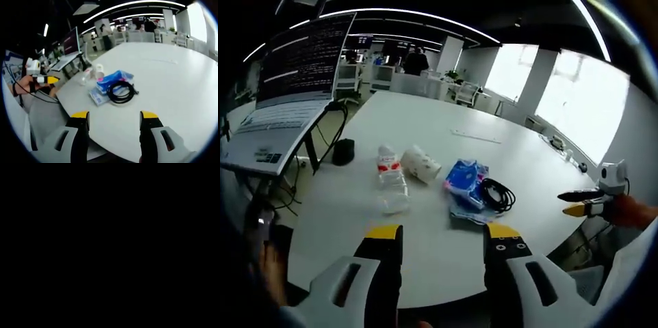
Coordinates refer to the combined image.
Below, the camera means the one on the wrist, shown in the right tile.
Question: Please compute the straight-line distance between the surface at (438, 59) and the red label at (384, 167).
Answer: Looks like 6441 mm.

Question: Which object, the surface at (445, 247) or the red label at (384, 167), has more distance to the camera?
Answer: The red label at (384, 167) is the more distant one.

Question: Guess how far the white round table at (425, 123) is from the lens.
Answer: About 634 mm from the camera.

Question: Which is farther away in this picture, the surface at (459, 279) or the blue tissue pack at (465, 177)?
Answer: The blue tissue pack at (465, 177) is further away.

